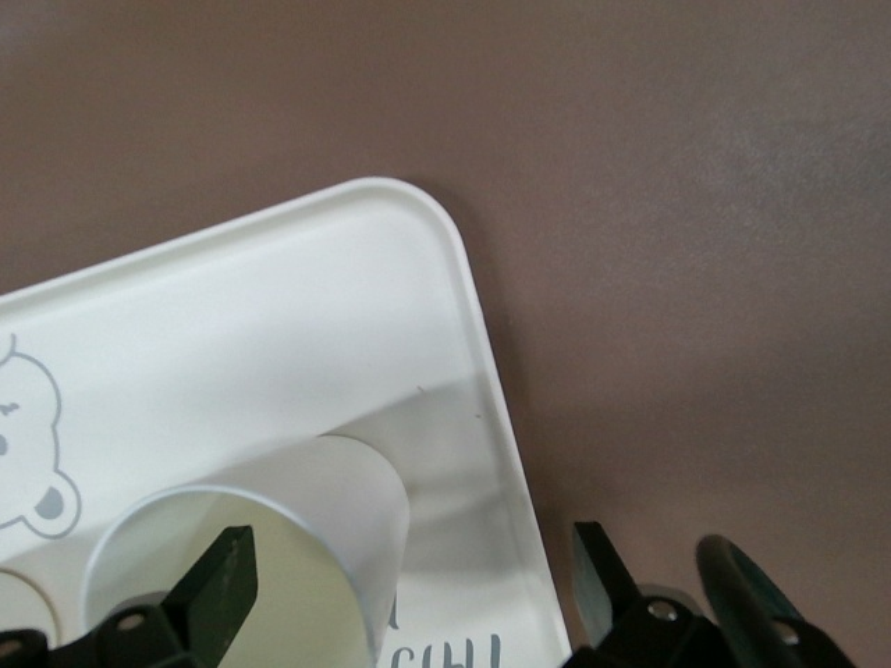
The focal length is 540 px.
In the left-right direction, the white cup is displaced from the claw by 24 mm to the left.
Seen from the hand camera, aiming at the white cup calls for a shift up.
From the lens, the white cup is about 149 mm away.
